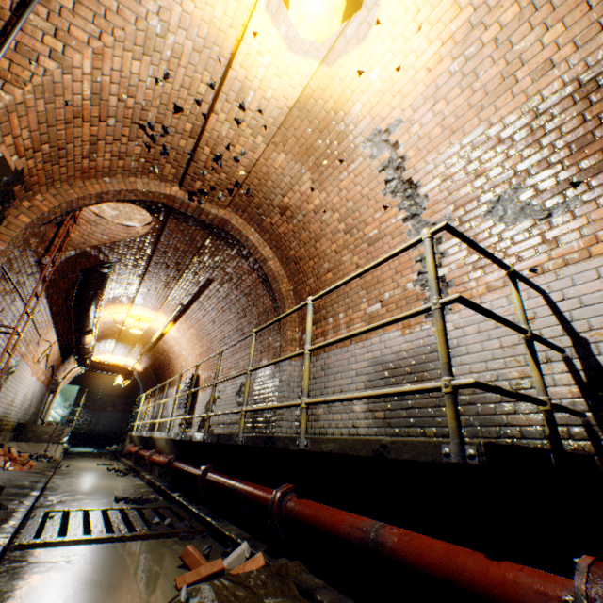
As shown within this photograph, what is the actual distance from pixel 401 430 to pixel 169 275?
688 centimetres

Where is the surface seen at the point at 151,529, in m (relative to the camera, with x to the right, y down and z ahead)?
(-1.56, 2.38, 3.14)

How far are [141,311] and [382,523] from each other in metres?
10.6

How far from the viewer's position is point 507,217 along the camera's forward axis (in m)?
2.92

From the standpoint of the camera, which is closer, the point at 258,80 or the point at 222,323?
the point at 258,80

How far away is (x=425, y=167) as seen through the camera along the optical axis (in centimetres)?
353

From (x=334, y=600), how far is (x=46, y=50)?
492cm

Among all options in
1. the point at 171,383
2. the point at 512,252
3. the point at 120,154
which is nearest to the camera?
the point at 512,252

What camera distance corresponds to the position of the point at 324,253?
5051 millimetres

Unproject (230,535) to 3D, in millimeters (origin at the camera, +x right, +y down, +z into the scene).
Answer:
(-666, 2193, 2824)

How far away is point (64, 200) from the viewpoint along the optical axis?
13.7 feet

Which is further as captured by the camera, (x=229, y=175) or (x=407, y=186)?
(x=229, y=175)

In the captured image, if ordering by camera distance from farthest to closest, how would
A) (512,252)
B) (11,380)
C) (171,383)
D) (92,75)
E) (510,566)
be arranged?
(171,383) → (11,380) → (92,75) → (512,252) → (510,566)

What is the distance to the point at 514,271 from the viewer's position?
222 cm

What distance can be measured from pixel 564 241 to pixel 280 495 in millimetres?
3127

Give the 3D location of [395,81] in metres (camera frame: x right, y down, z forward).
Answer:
(1.03, -2.42, 3.32)

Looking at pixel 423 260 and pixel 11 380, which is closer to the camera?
pixel 423 260

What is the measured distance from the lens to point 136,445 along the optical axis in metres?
10.2

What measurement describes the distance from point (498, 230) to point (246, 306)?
5.59 meters

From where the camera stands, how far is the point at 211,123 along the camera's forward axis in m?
4.06

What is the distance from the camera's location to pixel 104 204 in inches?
254

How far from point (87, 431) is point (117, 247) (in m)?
21.4

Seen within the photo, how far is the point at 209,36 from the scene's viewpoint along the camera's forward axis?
10.6 ft
